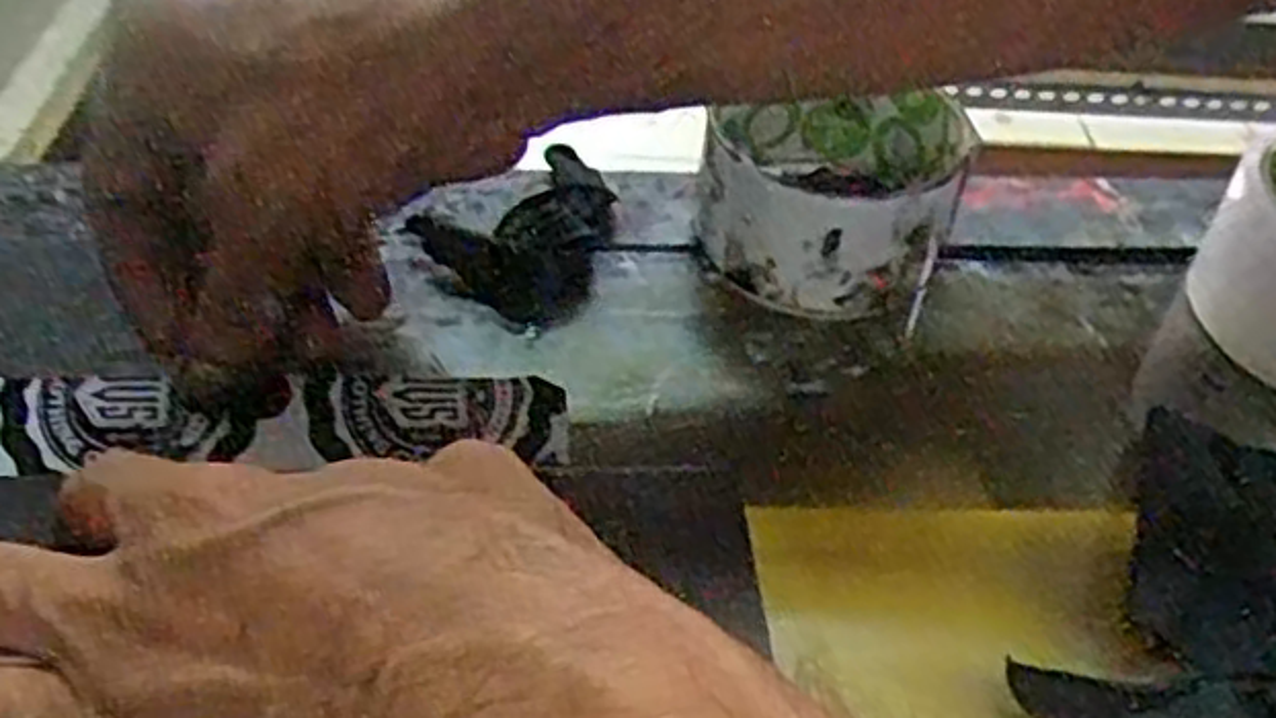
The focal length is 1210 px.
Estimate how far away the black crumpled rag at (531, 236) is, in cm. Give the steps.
Edges: (436, 288), (617, 196)
True size ≈ 6.3 cm
Size in the image = √((617 − 436)² + (288 − 196)²) = 203 px
Distance = focal length × true size ÷ size in the image = 1210 × 6.3 ÷ 203 = 37.6 cm
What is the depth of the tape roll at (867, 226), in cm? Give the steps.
Edges: (697, 201), (961, 201)
True size ≈ 8.4 cm
Size in the image = 961 − 697 = 264 px
Distance = focal length × true size ÷ size in the image = 1210 × 8.4 ÷ 264 = 38.5 cm
